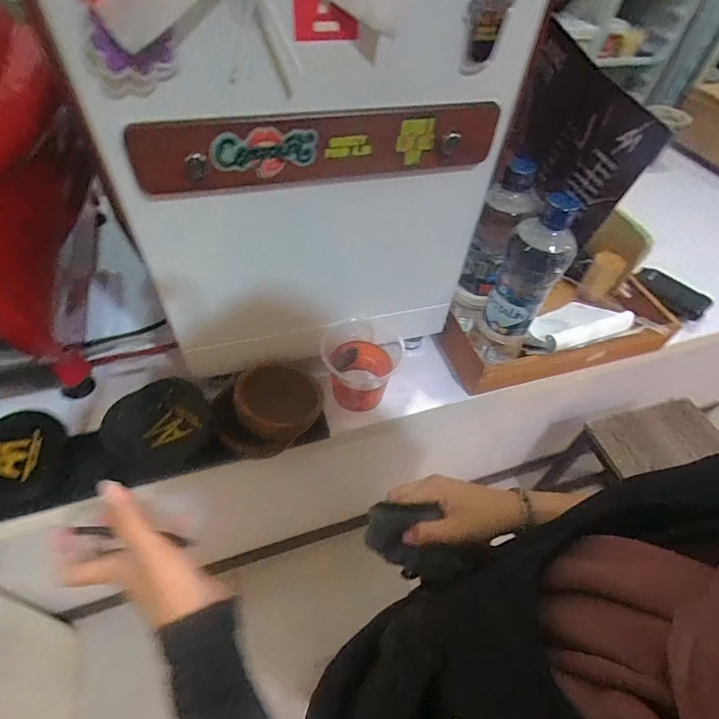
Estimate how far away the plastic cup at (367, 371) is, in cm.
52.8
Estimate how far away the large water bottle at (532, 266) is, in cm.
49.4
